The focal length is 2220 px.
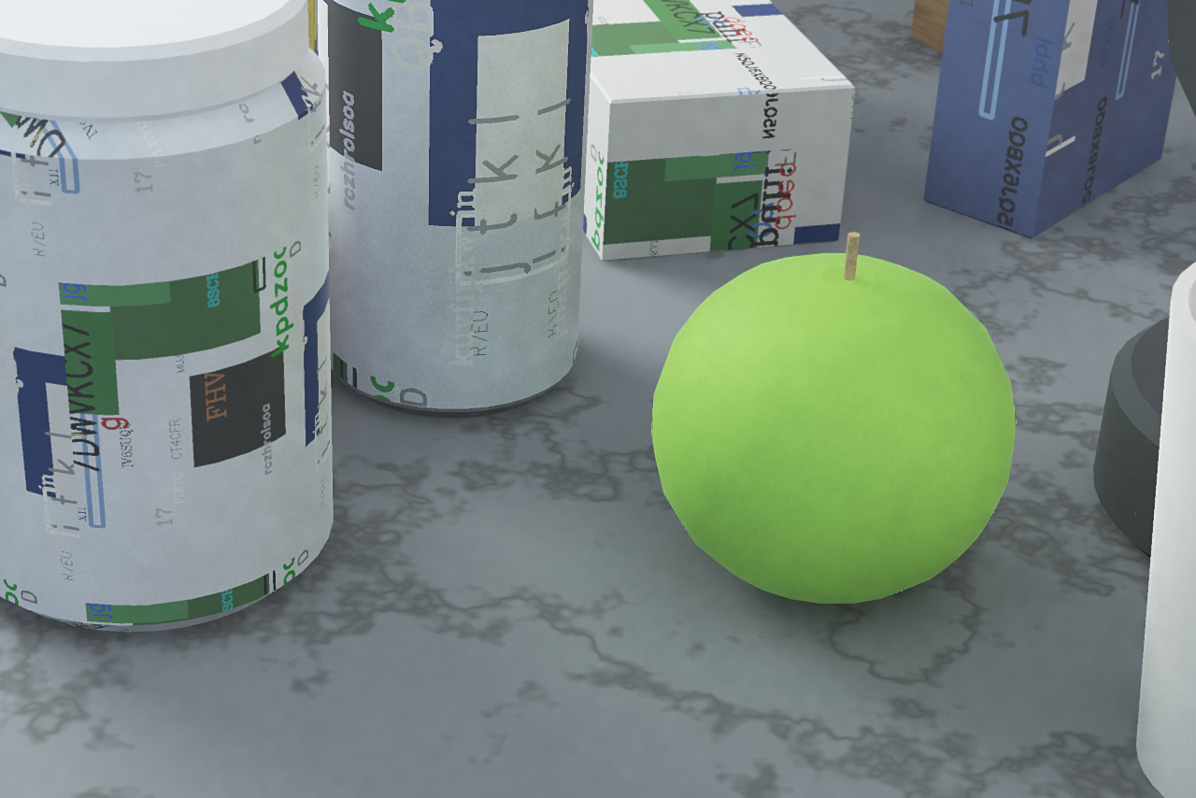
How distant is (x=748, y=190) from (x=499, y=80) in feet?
0.47

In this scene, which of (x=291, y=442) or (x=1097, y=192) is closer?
(x=291, y=442)

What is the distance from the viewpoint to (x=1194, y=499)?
0.40 metres

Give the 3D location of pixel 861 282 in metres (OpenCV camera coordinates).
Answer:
(0.056, -0.025, 0.468)

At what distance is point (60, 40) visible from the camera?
1.338ft

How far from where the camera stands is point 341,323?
552mm

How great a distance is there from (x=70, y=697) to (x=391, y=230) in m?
0.14

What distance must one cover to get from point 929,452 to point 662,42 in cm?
23.7

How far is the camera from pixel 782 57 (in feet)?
2.12

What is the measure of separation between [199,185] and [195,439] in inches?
2.18

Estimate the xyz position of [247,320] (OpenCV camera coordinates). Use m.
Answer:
(-0.070, -0.016, 0.441)

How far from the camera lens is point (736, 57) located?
25.37 inches

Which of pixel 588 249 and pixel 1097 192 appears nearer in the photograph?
pixel 588 249

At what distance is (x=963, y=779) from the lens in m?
0.44

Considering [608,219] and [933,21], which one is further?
[933,21]

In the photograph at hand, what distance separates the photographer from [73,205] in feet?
1.36

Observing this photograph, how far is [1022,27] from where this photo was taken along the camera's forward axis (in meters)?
0.64

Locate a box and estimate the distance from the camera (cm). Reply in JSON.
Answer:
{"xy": [710, 131], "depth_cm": 62.4}
